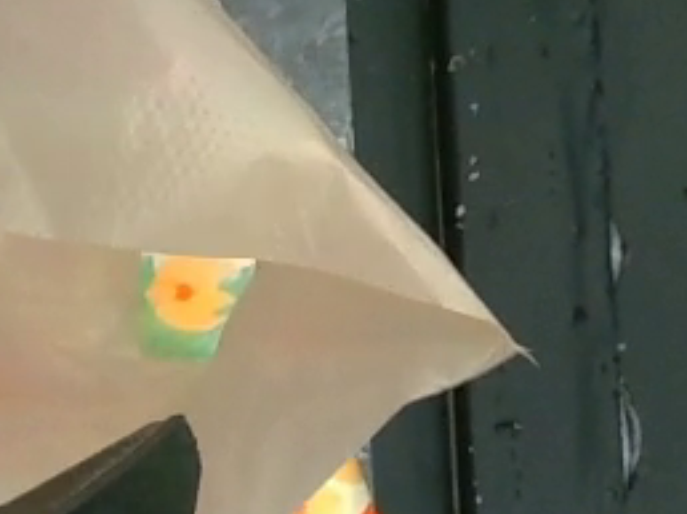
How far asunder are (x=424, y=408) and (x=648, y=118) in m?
0.14

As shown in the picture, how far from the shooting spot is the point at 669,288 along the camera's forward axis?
0.39 metres

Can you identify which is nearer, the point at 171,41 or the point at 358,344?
the point at 171,41

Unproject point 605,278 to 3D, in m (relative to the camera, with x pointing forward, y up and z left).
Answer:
(0.388, -0.008, -0.100)

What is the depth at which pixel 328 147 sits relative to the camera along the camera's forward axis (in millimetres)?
162

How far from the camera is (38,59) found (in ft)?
0.50

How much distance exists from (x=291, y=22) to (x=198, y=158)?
0.750 feet

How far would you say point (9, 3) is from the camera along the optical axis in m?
0.15

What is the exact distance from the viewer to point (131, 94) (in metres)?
0.15

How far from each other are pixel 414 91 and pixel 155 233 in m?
0.24

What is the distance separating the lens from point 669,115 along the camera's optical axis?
40.1 cm

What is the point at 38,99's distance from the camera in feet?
0.50

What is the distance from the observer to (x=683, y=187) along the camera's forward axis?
398 mm

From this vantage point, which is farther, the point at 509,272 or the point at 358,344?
the point at 509,272

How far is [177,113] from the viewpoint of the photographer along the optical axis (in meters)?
0.15

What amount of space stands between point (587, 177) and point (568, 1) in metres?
0.07

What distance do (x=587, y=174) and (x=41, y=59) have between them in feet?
0.90

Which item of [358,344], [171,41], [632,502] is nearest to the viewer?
[171,41]

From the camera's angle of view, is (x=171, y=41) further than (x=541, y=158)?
No

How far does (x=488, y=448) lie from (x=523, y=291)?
5.9 cm

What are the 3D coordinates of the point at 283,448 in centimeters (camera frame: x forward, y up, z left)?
(18.6, -3.4, 1.0)

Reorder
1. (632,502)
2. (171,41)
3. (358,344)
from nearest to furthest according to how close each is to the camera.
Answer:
(171,41), (358,344), (632,502)

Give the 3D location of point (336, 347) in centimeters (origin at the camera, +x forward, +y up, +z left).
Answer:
(18.6, -1.6, 0.1)
